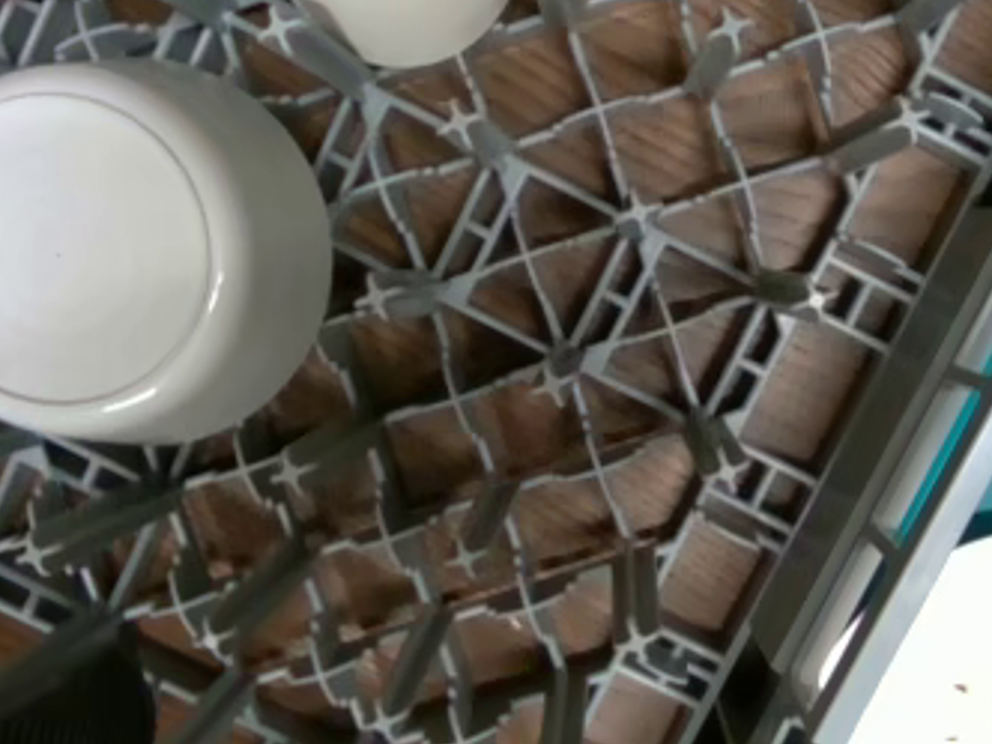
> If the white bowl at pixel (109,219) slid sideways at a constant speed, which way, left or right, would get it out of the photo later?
right
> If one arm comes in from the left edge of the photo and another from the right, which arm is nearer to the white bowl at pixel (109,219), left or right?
left
